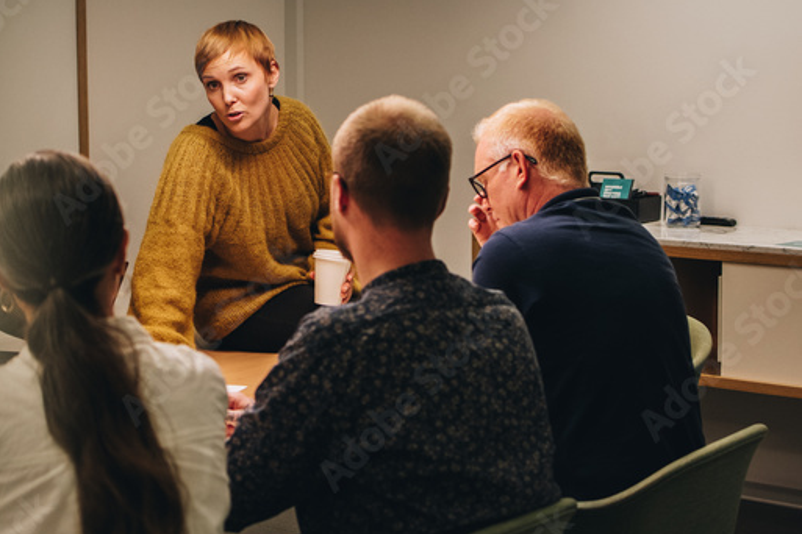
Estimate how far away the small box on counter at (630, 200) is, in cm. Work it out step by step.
Edges: (588, 175), (661, 213)
Physical size ≈ 29.2 cm
Apparent size = √((661 − 588)² + (213 − 175)²) = 82 px
Focal length ≈ 1310 px
Distance = focal length × physical size ÷ apparent size = 1310 × 29.2 ÷ 82 = 466.5 cm
